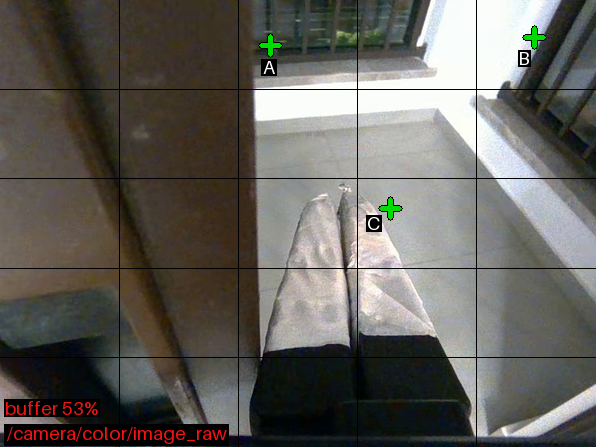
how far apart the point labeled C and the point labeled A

0.84m

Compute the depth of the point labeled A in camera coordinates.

1.69m

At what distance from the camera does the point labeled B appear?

1.47m

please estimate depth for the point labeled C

1.58m

